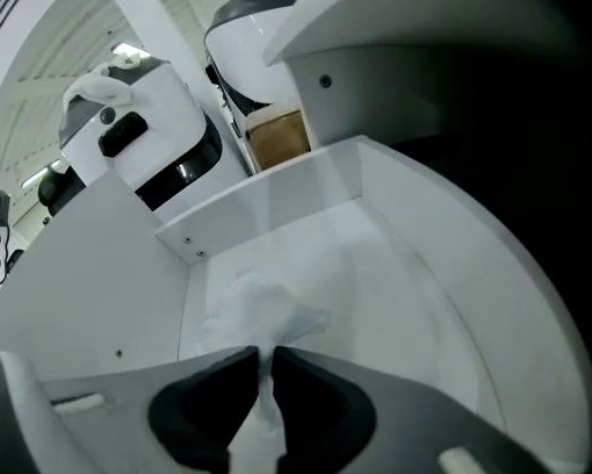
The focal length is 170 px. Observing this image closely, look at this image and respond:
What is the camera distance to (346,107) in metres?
0.194

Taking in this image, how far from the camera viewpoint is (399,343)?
5.03 inches

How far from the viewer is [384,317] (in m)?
0.146

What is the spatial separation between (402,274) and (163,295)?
281mm

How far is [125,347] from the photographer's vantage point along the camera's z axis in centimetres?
9.7

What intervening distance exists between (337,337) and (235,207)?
19.0 cm

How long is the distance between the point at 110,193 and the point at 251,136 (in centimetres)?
24.3

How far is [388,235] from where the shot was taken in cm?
20.4

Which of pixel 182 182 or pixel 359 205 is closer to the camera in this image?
pixel 359 205

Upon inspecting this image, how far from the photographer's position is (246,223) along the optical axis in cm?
23.7

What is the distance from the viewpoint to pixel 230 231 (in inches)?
9.35

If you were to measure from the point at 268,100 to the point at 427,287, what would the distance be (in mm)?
605

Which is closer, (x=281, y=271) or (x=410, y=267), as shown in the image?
(x=410, y=267)

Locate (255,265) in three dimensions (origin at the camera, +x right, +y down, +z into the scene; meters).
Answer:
(-0.053, 0.037, 0.224)

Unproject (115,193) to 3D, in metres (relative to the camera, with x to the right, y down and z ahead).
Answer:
(-0.220, -0.064, 0.148)

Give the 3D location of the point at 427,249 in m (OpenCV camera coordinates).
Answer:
(0.125, 0.008, 0.149)

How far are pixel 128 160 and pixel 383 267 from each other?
734 millimetres

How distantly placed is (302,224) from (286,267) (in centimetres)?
7.2

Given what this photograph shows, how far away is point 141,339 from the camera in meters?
0.117

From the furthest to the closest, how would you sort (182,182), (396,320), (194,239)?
(182,182)
(194,239)
(396,320)

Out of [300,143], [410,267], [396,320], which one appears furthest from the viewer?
[300,143]

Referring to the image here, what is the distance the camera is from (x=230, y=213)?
0.220 m
